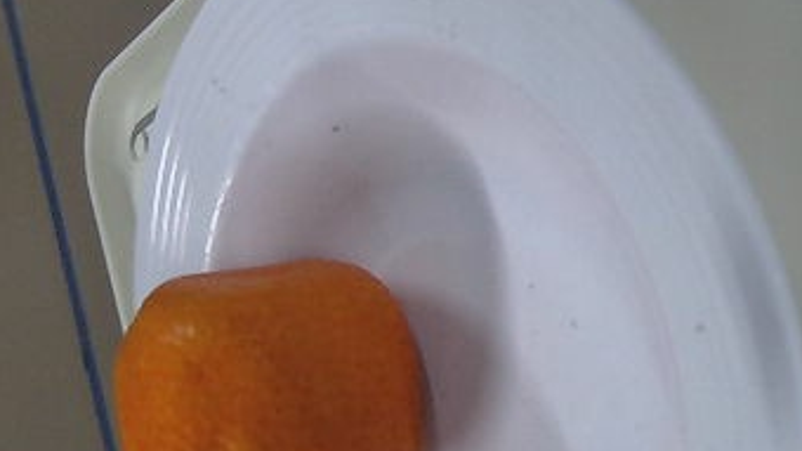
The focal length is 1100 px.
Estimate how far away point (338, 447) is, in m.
0.238
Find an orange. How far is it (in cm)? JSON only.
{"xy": [267, 383], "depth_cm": 23.1}
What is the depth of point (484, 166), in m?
0.240
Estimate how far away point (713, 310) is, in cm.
18.4
